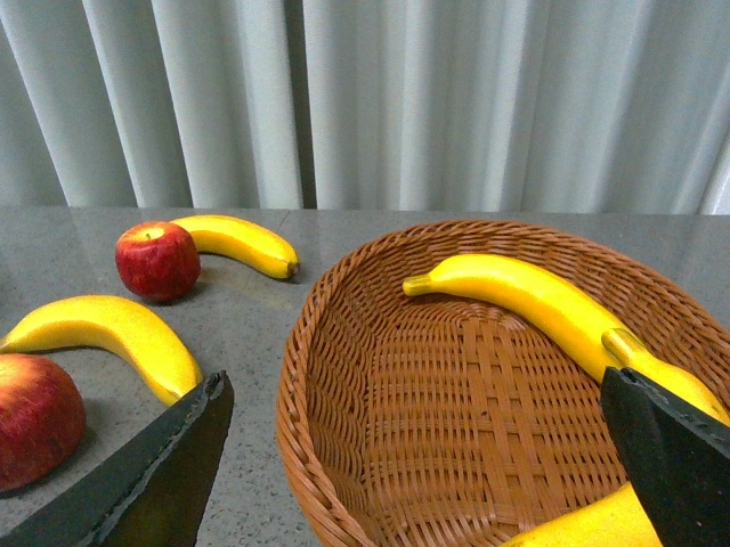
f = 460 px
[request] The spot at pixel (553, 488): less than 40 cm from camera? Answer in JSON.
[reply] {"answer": true}
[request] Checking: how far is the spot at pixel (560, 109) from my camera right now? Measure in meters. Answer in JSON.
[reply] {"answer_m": 0.567}
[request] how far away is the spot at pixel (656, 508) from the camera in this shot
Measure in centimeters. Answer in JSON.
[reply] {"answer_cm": 8.4}
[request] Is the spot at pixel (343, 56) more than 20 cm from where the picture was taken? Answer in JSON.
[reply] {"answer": true}
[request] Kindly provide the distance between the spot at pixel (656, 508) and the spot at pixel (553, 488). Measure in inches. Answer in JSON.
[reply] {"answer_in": 6.8}
